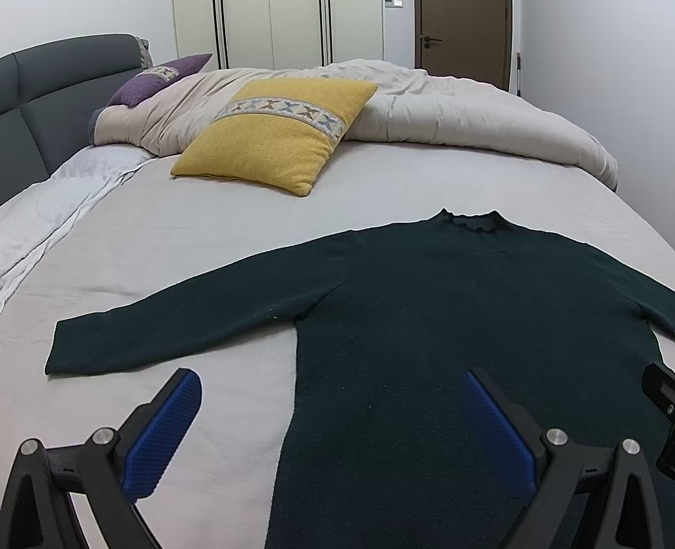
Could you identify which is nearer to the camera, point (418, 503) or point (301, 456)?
point (418, 503)

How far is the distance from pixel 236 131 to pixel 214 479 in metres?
0.66

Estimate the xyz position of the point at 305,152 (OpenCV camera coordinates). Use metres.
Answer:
(-0.064, -0.246, 0.594)

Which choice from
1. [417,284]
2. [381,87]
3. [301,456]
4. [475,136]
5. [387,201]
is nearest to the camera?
[301,456]

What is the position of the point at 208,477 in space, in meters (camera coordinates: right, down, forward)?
(-0.102, 0.163, 0.196)

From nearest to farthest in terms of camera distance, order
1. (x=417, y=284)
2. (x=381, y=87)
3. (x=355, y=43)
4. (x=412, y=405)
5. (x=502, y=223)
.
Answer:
(x=412, y=405) → (x=417, y=284) → (x=502, y=223) → (x=381, y=87) → (x=355, y=43)

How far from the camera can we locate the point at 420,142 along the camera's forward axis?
80.6cm

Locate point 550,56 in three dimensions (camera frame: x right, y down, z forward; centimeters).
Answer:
(146.7, -148.3, 135.6)

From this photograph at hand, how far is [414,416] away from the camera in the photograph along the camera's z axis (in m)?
0.24

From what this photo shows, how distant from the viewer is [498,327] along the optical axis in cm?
30.2

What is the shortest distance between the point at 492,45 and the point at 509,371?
2.65 metres

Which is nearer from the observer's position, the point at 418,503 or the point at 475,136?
the point at 418,503

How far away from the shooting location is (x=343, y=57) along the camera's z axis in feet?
5.70

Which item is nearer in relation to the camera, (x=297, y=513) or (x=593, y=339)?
(x=297, y=513)

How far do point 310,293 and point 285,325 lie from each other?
0.05 m

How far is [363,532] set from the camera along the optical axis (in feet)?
0.52

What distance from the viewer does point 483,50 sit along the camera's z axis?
180.0 cm

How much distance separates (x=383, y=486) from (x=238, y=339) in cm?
20.4

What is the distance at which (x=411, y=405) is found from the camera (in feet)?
0.80

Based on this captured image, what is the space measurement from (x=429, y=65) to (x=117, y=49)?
216.4 cm

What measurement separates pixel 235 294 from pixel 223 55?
88.73 inches

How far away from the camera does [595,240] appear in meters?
0.43

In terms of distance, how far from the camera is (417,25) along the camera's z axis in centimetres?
177.6
